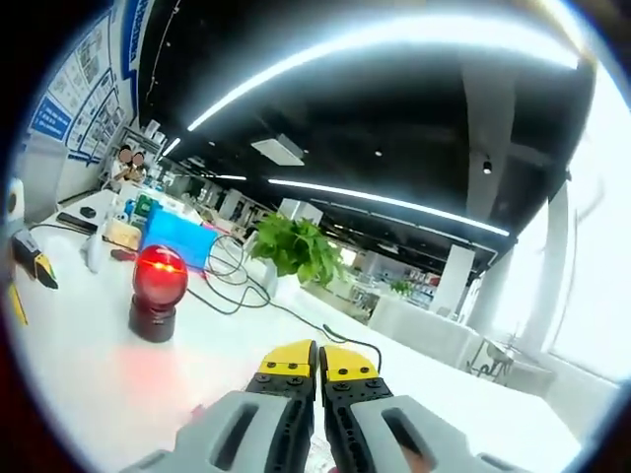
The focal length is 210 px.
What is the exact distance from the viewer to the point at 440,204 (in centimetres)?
339.9

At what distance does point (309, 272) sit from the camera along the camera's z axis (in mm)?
684

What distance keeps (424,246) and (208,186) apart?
20.511ft

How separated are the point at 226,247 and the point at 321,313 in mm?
721

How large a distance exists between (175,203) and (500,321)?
3838mm

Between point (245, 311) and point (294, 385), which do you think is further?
point (245, 311)

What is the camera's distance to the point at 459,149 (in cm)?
203.3

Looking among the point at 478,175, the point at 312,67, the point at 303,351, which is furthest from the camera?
the point at 478,175

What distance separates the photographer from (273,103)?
8.572 ft

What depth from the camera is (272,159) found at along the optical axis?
4.233 m

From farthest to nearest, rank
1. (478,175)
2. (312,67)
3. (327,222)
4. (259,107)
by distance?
(327,222) > (259,107) > (478,175) > (312,67)

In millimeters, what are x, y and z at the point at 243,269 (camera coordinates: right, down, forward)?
(-392, 119, 905)

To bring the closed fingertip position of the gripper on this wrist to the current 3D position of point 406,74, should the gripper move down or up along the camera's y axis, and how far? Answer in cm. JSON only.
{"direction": "up", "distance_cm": 171.5}

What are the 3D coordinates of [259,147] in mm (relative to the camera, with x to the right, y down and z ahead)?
(-1435, -2027, 3904)

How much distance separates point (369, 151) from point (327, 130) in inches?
28.23

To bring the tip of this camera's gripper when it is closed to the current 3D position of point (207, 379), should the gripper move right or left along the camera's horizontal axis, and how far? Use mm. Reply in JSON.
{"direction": "left", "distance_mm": 174}

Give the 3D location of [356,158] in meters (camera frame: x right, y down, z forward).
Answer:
(0.478, -1.442, 3.305)

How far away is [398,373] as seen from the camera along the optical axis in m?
0.463

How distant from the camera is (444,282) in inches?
176.57

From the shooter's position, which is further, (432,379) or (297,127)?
(297,127)

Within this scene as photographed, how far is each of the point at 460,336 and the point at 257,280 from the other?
923mm

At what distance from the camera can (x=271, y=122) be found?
312.1 cm

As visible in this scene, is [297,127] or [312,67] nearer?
[312,67]

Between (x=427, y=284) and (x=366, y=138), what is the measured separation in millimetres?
3930

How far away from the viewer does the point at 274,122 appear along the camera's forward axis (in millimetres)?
3109

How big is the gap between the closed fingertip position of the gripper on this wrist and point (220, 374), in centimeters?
23.5

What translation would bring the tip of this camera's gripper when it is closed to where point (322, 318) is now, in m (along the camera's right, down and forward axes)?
(-0.030, 0.223, 0.612)
